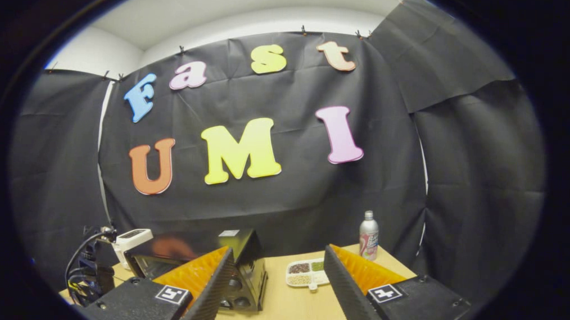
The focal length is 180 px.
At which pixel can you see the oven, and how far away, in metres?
(245,271), 0.292 metres

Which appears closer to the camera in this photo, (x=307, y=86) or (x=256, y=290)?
(x=256, y=290)

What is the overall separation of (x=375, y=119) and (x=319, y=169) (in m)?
0.42

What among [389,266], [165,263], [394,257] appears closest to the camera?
[165,263]

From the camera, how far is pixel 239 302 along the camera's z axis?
0.835ft

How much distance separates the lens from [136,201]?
0.71m

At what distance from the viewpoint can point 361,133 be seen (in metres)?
0.79

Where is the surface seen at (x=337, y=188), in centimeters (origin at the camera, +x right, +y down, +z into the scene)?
(23.1, 13.9, 75.6)

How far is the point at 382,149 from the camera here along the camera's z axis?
77.7cm

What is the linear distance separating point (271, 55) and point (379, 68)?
63.0 cm

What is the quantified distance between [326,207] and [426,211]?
56.3 cm

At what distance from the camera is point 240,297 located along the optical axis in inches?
10.18

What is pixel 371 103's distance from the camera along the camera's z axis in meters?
0.81

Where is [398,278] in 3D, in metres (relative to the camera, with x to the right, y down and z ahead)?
(0.072, 0.078, 0.069)

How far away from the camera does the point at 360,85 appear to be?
814 millimetres

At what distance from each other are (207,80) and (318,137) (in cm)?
68.8

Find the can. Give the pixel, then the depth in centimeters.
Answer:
(368, 234), 46.3 centimeters

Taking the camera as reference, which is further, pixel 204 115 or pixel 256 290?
pixel 204 115

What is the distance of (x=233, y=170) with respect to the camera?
2.519ft
